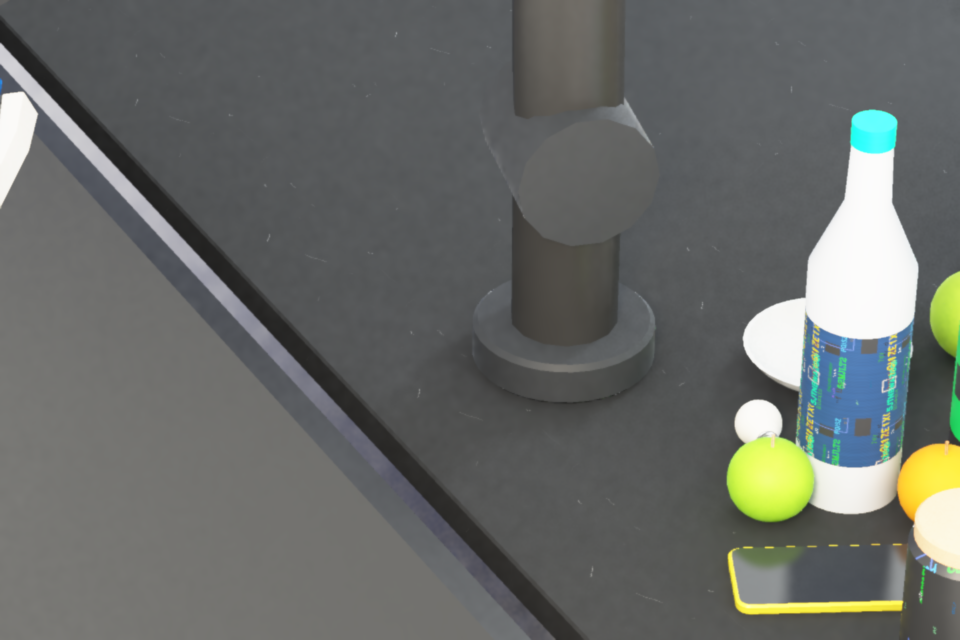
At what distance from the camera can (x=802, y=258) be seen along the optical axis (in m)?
2.787

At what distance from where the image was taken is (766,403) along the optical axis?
2556 mm

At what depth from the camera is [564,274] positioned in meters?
2.581

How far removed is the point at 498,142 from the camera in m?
2.556

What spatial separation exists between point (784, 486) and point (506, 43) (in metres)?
0.747

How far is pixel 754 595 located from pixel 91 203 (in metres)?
0.586

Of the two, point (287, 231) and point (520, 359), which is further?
point (287, 231)

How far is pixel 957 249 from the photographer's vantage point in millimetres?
2800

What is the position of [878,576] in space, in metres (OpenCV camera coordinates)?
(0.276, 0.178, 2.425)

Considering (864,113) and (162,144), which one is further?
(162,144)

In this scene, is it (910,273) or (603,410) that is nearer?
(910,273)

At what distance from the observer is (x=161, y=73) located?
9.948 ft

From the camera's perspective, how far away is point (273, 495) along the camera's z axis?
95.60 inches

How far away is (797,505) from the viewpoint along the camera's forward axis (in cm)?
246.7

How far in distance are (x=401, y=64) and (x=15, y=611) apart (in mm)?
587

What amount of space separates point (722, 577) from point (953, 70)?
0.768 metres

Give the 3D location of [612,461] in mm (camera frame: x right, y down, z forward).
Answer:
(97, 103, 2552)
